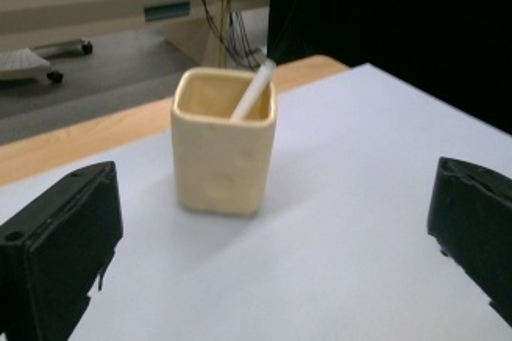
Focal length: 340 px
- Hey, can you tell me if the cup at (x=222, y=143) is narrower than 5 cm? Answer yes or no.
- no
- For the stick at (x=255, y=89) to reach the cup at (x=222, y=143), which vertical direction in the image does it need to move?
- down
